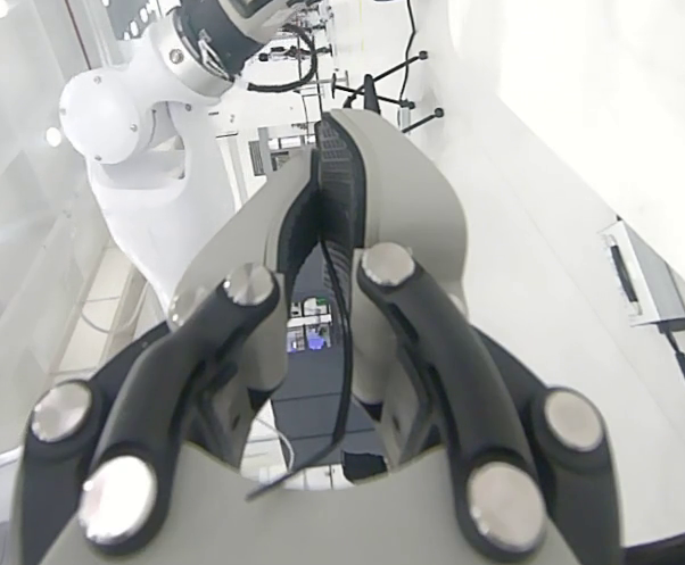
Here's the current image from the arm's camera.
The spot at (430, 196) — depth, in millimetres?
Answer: approx. 106 millimetres
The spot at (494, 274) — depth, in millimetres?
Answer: approx. 2550 millimetres
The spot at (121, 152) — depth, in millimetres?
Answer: approx. 373 millimetres
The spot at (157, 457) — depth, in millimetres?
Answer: approx. 69 millimetres
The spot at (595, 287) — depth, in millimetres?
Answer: approx. 1652 millimetres
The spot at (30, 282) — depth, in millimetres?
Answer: approx. 5799 millimetres
